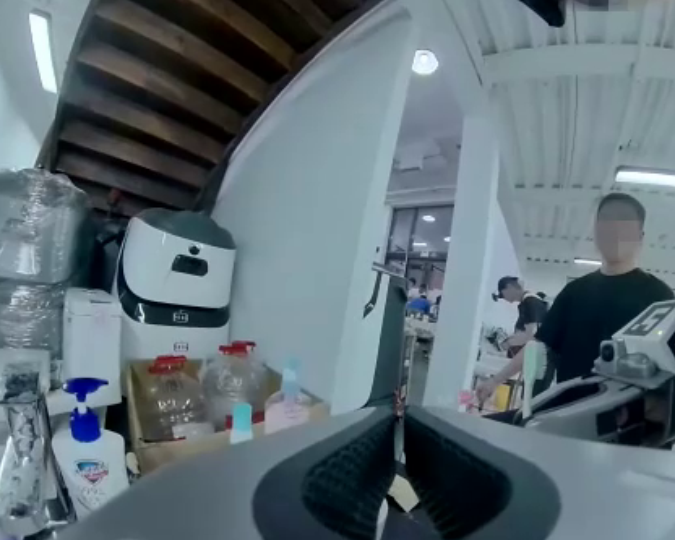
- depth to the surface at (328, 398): 78.2 centimetres
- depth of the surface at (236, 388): 89.0 centimetres
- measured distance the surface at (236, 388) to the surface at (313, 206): 78.9 centimetres
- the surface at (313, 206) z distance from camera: 105.3 centimetres
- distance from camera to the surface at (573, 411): 11.0 centimetres
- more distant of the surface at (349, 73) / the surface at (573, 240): The surface at (573, 240)
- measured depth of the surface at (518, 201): 266.3 centimetres
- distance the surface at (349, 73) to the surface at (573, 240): 485.4 centimetres
